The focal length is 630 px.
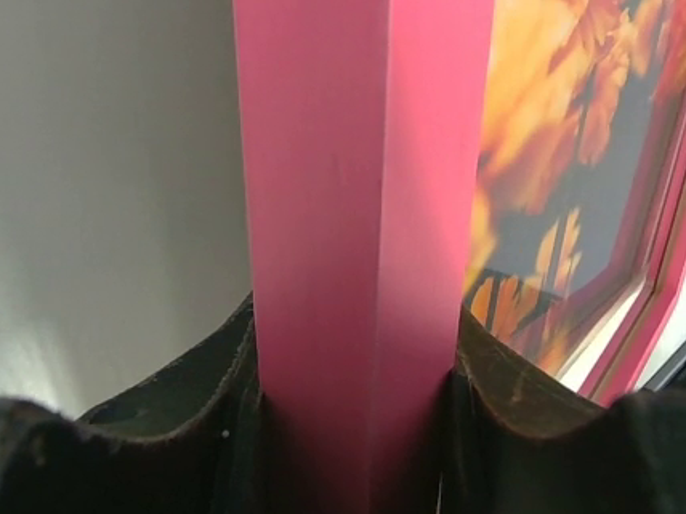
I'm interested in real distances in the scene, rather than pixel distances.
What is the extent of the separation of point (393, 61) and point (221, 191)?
9.3 centimetres

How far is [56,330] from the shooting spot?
0.453ft

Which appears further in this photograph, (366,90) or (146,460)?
(366,90)

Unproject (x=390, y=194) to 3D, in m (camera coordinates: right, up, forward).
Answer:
(0.005, 0.007, 0.072)

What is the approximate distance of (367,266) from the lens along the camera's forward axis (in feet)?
0.250

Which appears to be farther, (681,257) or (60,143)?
(681,257)

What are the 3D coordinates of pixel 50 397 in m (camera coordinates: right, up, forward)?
(-0.065, -0.031, 0.144)

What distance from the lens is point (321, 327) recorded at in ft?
0.273

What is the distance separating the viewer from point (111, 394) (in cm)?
15.4

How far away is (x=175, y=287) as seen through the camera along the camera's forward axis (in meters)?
0.154

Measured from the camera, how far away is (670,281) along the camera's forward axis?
14.53 inches

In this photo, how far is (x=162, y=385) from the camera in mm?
86

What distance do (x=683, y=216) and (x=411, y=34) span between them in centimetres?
34.5

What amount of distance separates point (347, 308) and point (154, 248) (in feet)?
0.258

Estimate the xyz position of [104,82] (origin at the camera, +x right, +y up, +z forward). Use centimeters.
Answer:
(-4.6, 3.4, 12.2)

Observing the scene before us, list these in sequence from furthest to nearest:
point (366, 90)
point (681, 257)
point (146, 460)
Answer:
point (681, 257)
point (366, 90)
point (146, 460)

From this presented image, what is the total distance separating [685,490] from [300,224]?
0.054 m

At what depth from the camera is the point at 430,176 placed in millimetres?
76

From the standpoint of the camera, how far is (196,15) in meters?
0.129

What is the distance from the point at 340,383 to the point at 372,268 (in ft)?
0.061

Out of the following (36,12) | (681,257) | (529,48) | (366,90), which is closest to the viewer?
(366,90)

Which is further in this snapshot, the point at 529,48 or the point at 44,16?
the point at 529,48

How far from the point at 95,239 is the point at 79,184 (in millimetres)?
13
